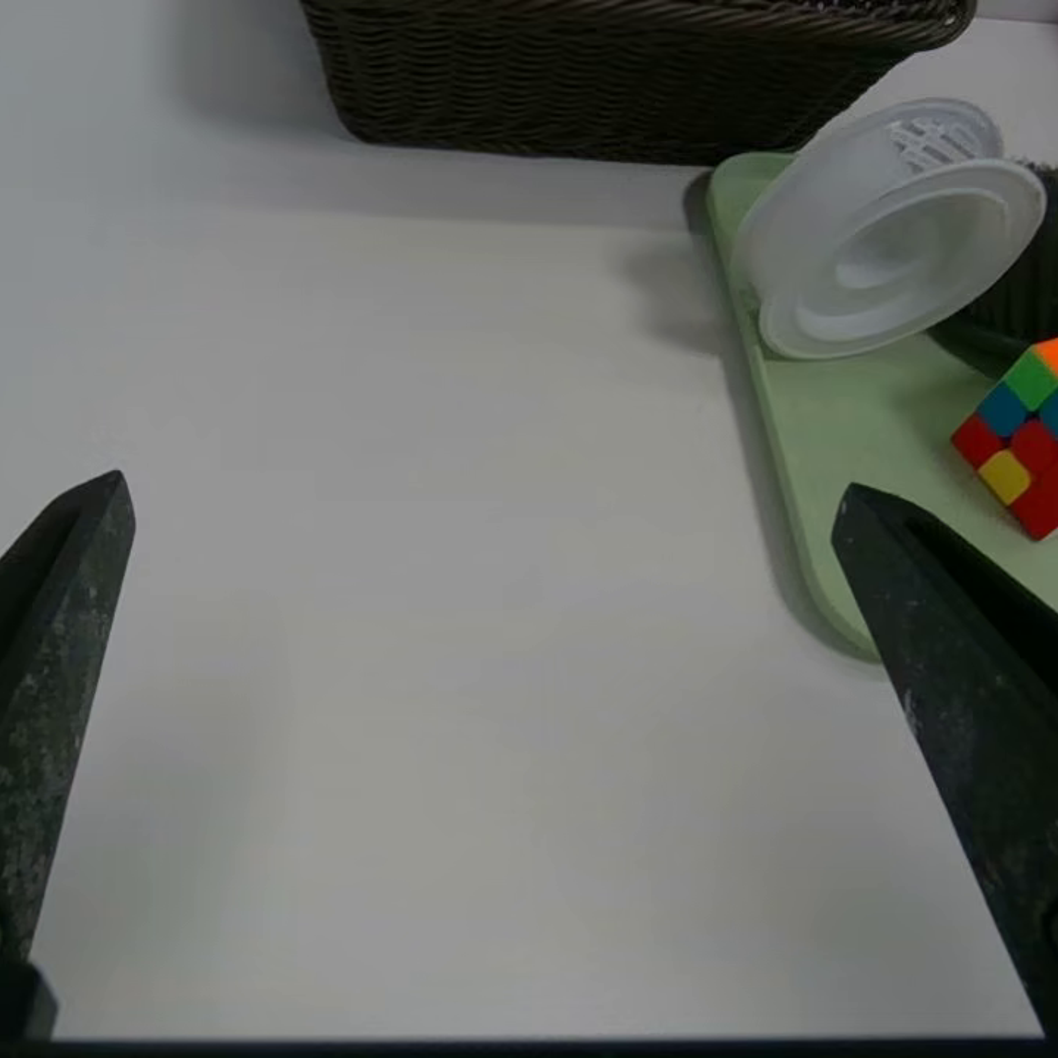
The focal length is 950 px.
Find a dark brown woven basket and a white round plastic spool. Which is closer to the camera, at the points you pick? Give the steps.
Dark brown woven basket: at (685, 83), depth: about 41.3 cm
White round plastic spool: at (895, 222), depth: about 35.7 cm
Comparison: 35.7 < 41.3
Closer to the camera: white round plastic spool
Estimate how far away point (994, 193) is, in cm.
33.1
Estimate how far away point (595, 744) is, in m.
0.309
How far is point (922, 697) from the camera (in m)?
0.104
